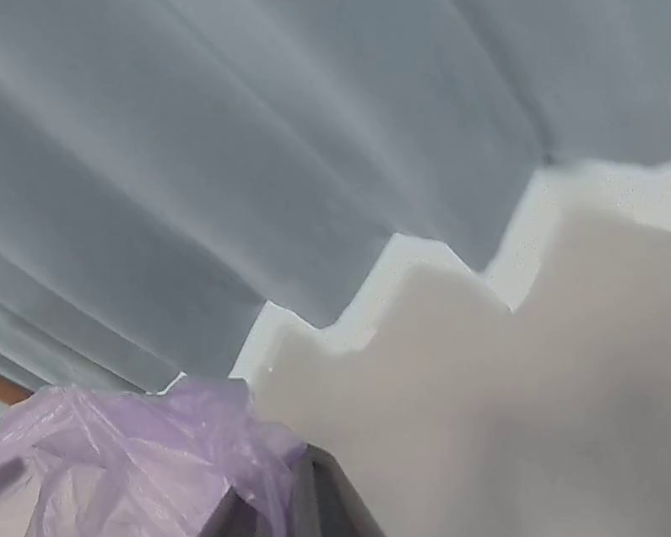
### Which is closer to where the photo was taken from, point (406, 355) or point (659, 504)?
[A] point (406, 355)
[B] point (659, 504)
[B]

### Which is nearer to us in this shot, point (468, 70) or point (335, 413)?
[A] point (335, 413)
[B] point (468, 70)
[B]

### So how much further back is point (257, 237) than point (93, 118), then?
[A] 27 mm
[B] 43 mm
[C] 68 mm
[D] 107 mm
[D]

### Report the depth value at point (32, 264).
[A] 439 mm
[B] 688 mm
[A]

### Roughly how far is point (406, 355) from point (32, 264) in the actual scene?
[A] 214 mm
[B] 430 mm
[B]

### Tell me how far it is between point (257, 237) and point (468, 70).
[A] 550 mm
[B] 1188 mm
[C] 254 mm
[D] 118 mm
[C]

